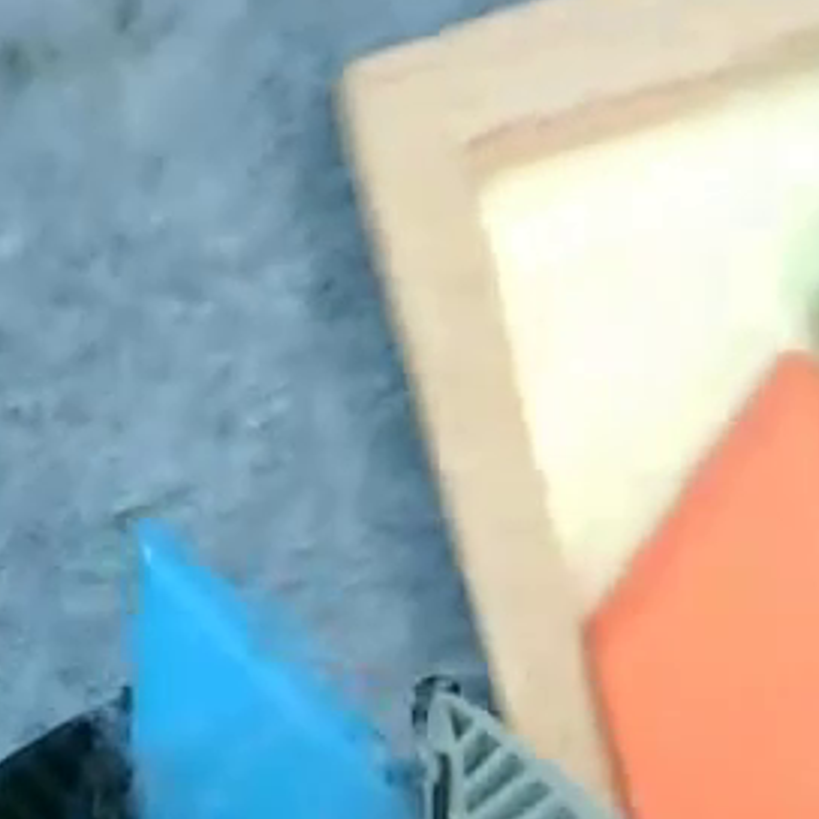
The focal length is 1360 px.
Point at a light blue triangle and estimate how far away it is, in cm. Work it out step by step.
Location: (203, 669)
Endpoints: (125, 756), (386, 749)
Span in pixels = sqrt((386 - 125)^2 + (756 - 749)^2) = 261 px
Actual span: about 2.4 cm
Depth = focal length * actual span / span in pixels = 1360 * 2.4 / 261 = 12.5 cm
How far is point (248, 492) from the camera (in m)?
0.14
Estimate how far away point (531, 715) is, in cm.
13.5
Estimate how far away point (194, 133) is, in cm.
12.4
